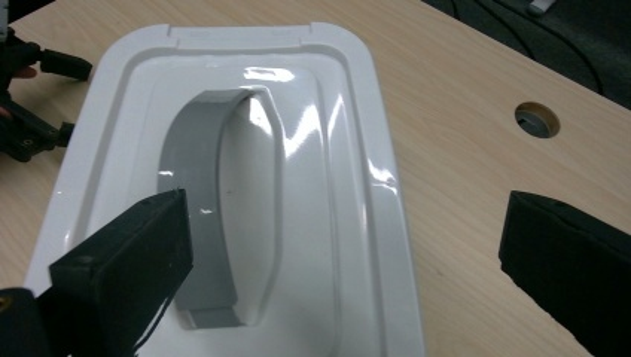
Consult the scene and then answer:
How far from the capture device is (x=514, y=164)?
328 millimetres

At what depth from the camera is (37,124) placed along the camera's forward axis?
268 mm

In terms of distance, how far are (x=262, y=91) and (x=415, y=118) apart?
0.689ft

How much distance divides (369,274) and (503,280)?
0.185 metres

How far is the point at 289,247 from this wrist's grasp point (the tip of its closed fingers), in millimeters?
64

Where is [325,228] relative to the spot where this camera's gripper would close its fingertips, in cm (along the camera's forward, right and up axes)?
(5.7, -0.3, -1.7)

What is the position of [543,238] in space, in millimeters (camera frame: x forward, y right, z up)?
(76, 54, -14)

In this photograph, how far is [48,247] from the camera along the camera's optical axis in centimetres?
15.1

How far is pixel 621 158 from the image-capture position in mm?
339

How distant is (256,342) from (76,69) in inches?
13.74

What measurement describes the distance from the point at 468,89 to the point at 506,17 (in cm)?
134.5

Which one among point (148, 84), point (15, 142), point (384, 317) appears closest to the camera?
point (384, 317)

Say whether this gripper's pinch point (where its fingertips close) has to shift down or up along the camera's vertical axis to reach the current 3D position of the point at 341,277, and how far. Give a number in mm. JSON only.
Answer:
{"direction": "down", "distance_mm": 40}

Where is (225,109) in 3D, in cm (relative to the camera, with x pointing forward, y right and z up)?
(15.4, -4.2, 3.4)

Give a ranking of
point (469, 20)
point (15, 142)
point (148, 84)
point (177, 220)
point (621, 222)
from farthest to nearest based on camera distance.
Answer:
point (469, 20) → point (621, 222) → point (15, 142) → point (148, 84) → point (177, 220)

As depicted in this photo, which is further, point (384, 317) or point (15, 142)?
point (15, 142)

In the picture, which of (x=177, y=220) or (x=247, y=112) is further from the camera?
(x=247, y=112)

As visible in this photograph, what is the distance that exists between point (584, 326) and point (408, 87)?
1.091 ft

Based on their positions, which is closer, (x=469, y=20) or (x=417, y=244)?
(x=417, y=244)

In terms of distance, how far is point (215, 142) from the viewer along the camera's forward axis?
0.464ft

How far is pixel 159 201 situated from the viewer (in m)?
0.078

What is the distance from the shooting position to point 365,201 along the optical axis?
171 millimetres

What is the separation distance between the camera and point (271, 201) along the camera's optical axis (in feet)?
0.565

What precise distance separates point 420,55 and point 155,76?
308 mm

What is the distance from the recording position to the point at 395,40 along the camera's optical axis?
39.9 cm

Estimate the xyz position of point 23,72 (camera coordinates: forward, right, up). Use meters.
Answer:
(0.302, -0.274, 0.101)

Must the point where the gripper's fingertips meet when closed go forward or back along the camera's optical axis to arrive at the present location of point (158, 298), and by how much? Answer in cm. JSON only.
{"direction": "back", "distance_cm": 4.0}
